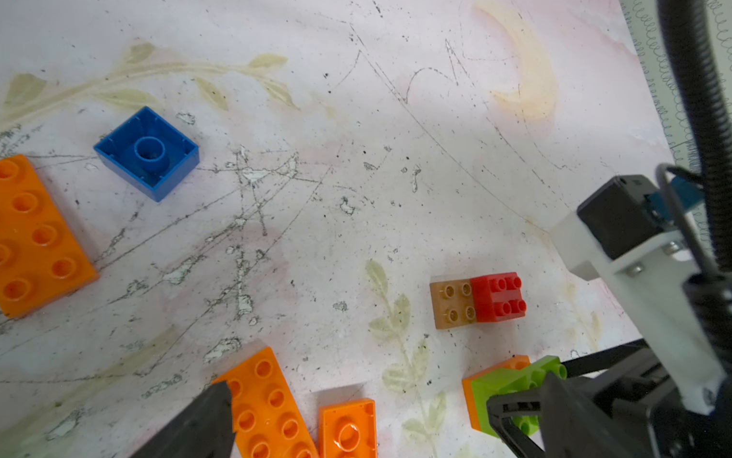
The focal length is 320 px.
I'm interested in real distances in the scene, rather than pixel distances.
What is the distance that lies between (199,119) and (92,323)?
117 mm

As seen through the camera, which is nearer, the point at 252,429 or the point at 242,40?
the point at 252,429

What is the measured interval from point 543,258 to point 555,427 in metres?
0.249

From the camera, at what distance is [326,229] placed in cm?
22.3

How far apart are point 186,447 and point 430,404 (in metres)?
0.181

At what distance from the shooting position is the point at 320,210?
0.224 m

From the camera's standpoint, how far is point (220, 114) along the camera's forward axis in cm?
21.2

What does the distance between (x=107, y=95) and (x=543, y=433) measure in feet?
0.832

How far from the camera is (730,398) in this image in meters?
0.114

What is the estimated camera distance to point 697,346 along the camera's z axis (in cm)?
12.5

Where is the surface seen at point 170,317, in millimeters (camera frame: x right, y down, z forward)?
(-101, 43, 177)

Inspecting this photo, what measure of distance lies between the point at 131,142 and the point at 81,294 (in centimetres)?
7.3

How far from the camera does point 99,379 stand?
16.1cm

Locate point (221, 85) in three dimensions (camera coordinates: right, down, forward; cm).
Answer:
(-9.4, -8.9, 21.7)

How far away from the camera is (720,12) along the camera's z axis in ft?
1.572

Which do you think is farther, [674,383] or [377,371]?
[377,371]

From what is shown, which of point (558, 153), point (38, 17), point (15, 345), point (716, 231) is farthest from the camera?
point (558, 153)

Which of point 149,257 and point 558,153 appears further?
point 558,153

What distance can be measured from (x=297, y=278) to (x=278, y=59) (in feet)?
0.491

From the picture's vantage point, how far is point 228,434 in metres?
0.098

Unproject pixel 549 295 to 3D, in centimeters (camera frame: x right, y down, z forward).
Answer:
(17.3, 5.8, 29.5)

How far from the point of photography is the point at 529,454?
175mm

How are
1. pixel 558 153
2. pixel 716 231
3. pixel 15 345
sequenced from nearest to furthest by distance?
pixel 716 231 → pixel 15 345 → pixel 558 153
